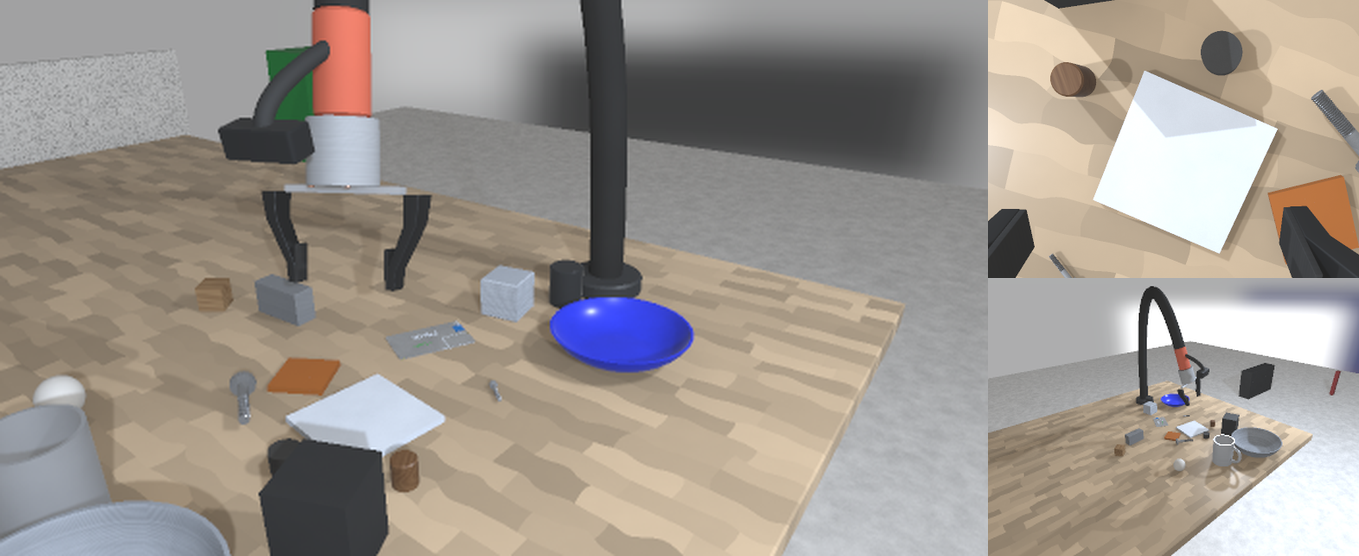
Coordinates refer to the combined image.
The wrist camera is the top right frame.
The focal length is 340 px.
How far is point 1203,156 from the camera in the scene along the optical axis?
0.241m

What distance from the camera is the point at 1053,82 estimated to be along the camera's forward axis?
9.02 inches

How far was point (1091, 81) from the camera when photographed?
0.789 feet

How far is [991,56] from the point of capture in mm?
259

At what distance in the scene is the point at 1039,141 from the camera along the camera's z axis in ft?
0.858

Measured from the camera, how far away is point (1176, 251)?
25.8 centimetres

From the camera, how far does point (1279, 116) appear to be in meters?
0.237

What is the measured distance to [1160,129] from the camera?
24.3 cm

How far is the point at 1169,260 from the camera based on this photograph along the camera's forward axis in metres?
0.260
